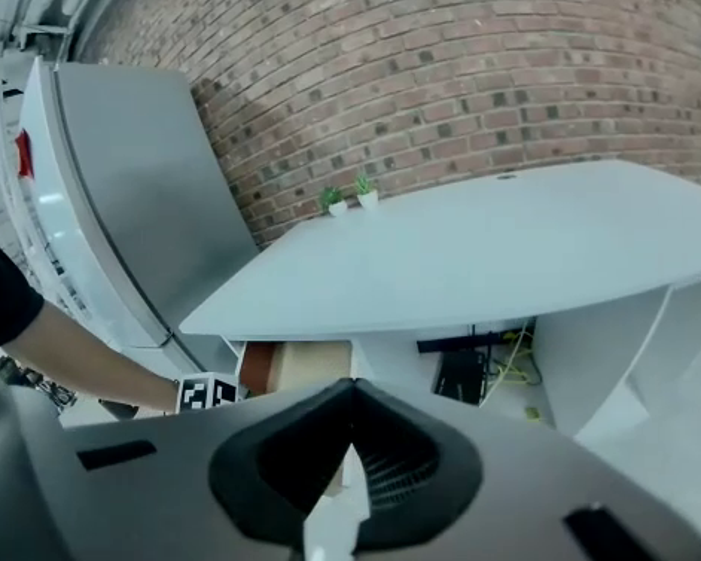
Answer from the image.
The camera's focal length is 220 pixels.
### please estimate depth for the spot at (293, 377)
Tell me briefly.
Somewhere near 50.9 centimetres.

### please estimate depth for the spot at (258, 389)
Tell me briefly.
Somewhere near 49.2 centimetres.

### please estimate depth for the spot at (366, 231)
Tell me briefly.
Somewhere near 50.1 centimetres.

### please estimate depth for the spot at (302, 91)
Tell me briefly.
Somewhere near 59.2 centimetres.

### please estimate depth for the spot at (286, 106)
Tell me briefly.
Somewhere near 62.8 centimetres.

